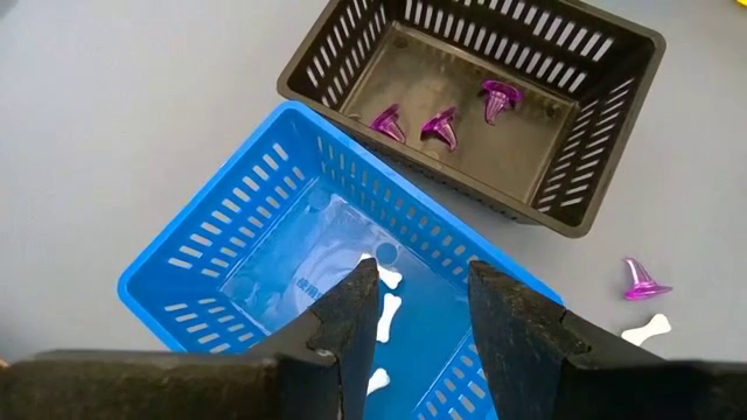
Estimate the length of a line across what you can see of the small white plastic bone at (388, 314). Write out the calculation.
Real span ≈ 2.5 cm
Edge pixels: (382, 342), (393, 296)
Span in pixels = √((393 - 382)² + (342 - 296)²) = 47 px
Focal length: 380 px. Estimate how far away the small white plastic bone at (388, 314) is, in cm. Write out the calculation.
Distance from the camera = focal length × real span / span in pixels = 380 × 2.5 / 47 = 20.2 cm
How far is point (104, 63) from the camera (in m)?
0.24
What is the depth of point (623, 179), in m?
0.22
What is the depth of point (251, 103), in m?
0.24
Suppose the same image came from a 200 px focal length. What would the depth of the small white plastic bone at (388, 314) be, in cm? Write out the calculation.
Distance from the camera = focal length × real span / span in pixels = 200 × 2.5 / 47 = 10.6 cm
